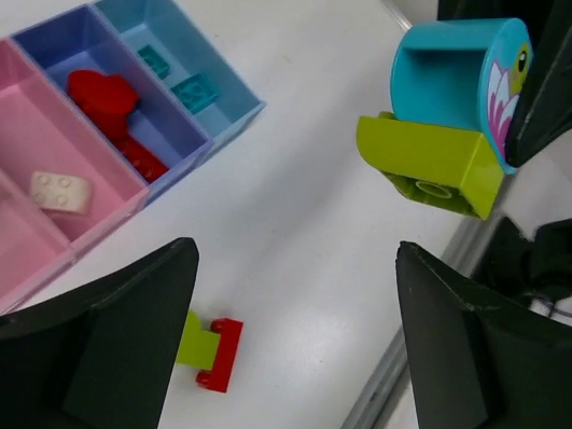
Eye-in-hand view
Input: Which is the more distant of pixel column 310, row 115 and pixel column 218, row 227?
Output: pixel column 310, row 115
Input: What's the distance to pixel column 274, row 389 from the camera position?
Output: roughly 43.2 centimeters
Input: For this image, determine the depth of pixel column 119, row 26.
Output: roughly 44.2 centimeters
